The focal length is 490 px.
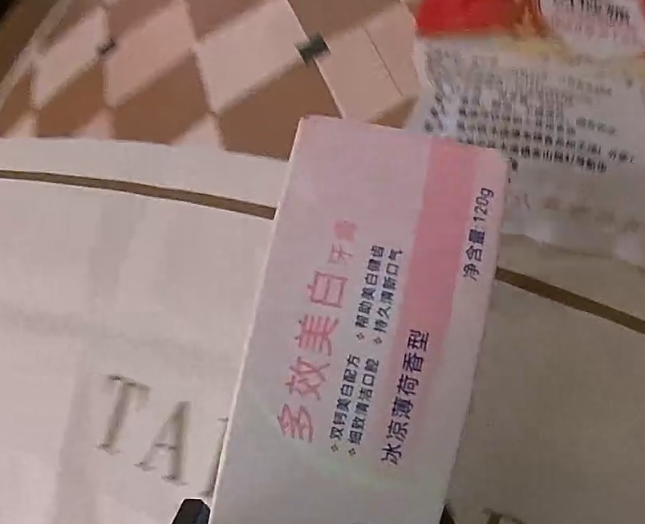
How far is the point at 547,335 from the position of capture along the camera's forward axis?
6.99 inches

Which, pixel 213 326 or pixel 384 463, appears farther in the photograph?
pixel 213 326

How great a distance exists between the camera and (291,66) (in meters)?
0.253

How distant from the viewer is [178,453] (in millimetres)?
185

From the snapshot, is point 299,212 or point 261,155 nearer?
point 299,212

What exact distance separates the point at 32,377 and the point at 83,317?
0.141 ft

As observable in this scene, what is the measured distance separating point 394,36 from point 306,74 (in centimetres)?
5.4

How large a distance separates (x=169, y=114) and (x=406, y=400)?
225 millimetres

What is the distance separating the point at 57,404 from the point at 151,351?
5.9 cm

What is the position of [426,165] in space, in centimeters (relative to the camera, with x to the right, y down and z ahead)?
(2.1, -2.0, 9.6)

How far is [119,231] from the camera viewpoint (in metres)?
0.231

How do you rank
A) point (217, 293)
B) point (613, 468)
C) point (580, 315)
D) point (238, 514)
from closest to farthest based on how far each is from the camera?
point (238, 514) < point (613, 468) < point (580, 315) < point (217, 293)

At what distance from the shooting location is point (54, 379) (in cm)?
20.8

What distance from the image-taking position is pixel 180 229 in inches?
8.84

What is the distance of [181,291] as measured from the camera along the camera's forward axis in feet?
0.695

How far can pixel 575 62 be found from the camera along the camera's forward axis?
0.214 m

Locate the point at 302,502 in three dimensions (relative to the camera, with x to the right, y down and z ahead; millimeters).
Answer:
(-4, 45, 83)

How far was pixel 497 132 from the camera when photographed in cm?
20.6

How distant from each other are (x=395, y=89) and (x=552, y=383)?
15.6 centimetres

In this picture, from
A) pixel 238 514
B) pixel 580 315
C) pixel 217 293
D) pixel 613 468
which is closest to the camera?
pixel 238 514

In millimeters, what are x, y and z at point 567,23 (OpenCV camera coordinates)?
(138, -146, 231)

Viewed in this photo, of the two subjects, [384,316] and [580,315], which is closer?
[384,316]

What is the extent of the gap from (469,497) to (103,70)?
0.322 meters
